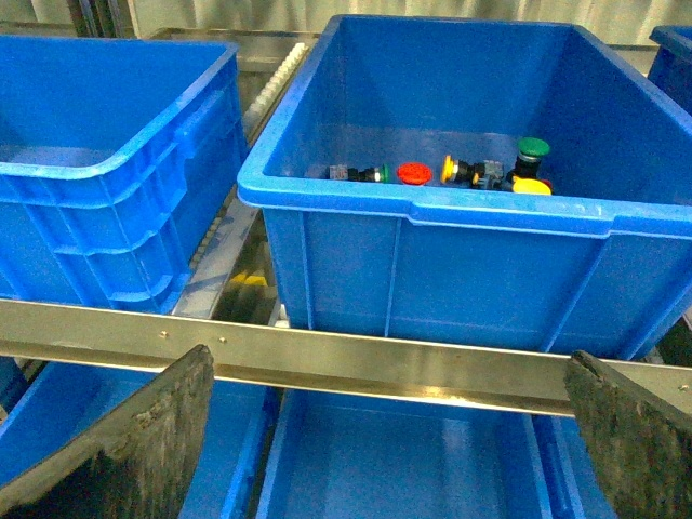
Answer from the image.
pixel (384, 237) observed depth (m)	0.308
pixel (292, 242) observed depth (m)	0.326
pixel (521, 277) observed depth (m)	0.317
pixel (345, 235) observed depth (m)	0.314
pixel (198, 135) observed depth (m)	0.437
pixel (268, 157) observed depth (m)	0.324
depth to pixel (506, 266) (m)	0.311
